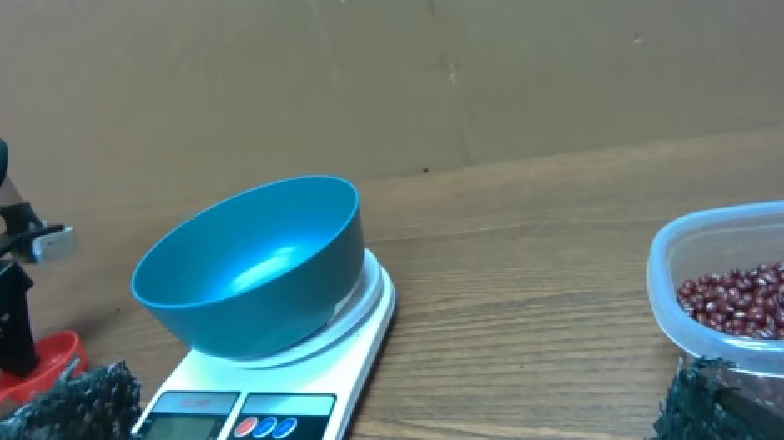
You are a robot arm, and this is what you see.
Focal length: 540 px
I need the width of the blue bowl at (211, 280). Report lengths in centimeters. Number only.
13.7

